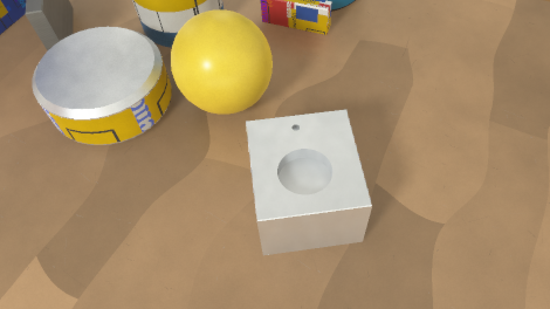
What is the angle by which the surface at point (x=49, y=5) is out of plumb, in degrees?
approximately 0 deg

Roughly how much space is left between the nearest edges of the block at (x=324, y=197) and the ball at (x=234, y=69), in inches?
approximately 1.1 inches

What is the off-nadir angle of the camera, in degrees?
approximately 36 deg

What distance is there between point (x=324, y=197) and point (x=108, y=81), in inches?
approximately 6.5 inches

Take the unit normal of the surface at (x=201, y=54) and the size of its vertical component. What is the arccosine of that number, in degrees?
approximately 39 deg

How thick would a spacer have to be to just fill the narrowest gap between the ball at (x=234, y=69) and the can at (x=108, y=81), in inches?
approximately 0.3 inches

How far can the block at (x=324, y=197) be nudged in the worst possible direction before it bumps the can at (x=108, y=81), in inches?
approximately 2.9 inches

